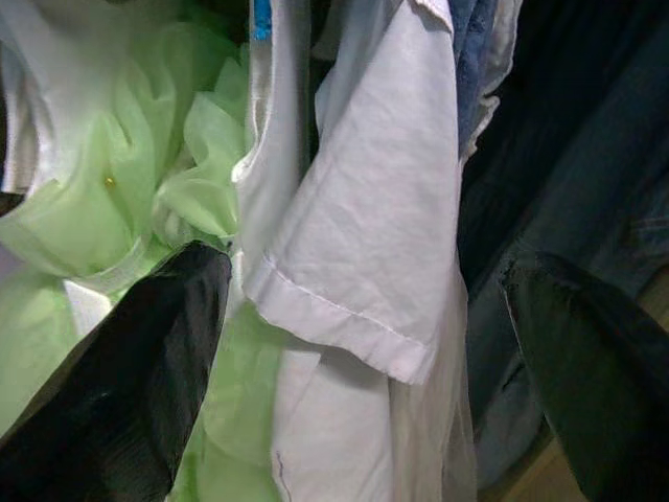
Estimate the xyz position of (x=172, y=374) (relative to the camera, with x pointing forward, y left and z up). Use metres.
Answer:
(0.070, 0.027, -0.021)

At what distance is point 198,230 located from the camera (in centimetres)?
23.8

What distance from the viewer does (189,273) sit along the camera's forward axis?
3.19 inches

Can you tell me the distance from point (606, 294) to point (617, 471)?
0.028 meters

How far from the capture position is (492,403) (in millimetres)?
429

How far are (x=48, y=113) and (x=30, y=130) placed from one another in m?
0.019

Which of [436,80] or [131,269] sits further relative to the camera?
[131,269]

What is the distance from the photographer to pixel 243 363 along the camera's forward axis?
9.64 inches

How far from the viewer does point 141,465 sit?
6.3 cm

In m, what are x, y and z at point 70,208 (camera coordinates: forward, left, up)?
(0.223, 0.139, 0.021)

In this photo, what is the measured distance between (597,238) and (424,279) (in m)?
0.235

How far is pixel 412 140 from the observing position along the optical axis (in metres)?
0.147

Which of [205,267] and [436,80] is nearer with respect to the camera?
[205,267]

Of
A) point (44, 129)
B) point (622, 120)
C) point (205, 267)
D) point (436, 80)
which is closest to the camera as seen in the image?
point (205, 267)

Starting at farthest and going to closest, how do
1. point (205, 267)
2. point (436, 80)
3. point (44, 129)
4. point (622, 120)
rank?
point (622, 120)
point (44, 129)
point (436, 80)
point (205, 267)

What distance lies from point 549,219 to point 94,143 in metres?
0.339

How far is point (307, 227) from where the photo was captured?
0.161 meters

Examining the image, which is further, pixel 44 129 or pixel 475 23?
pixel 44 129

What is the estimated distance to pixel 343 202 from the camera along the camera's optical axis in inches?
6.13

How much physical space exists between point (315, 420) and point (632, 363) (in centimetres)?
19.6

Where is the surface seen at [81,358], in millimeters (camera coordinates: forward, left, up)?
(63, 38, -16)

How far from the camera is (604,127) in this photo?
0.318 metres
